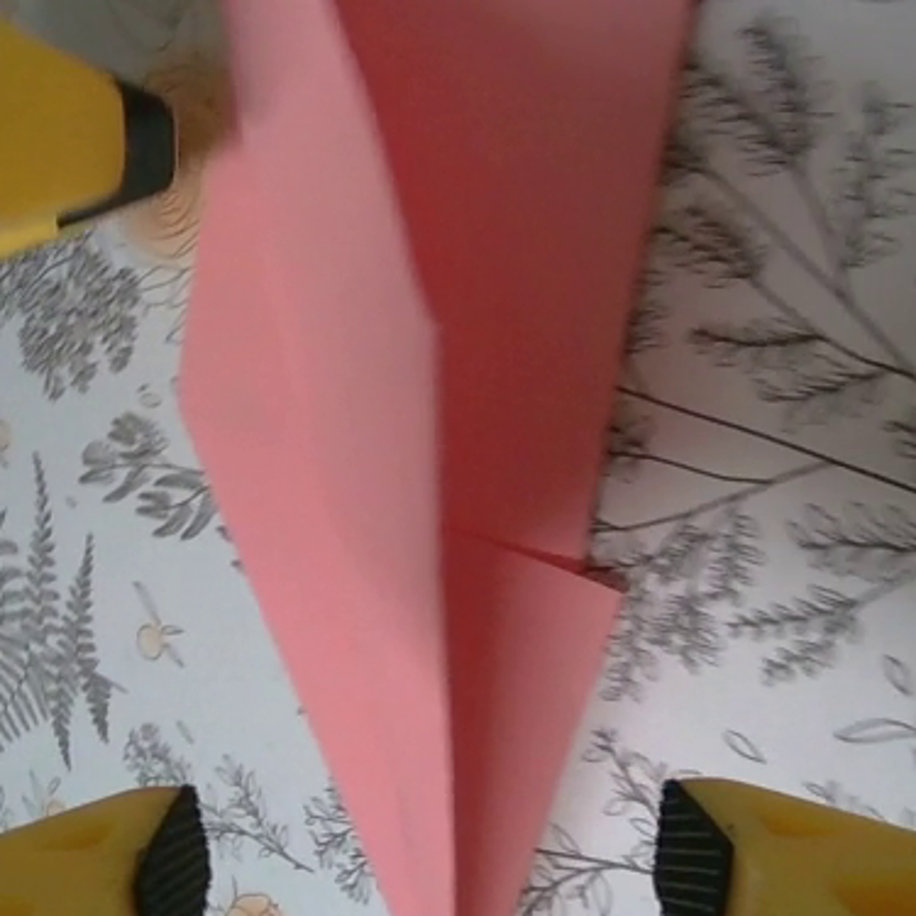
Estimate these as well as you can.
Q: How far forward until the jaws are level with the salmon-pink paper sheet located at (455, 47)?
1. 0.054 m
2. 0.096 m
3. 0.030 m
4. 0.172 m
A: 2
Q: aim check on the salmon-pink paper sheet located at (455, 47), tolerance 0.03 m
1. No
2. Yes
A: 1
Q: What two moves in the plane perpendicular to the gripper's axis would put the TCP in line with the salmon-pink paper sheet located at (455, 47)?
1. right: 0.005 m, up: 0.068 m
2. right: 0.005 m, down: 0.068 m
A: 1
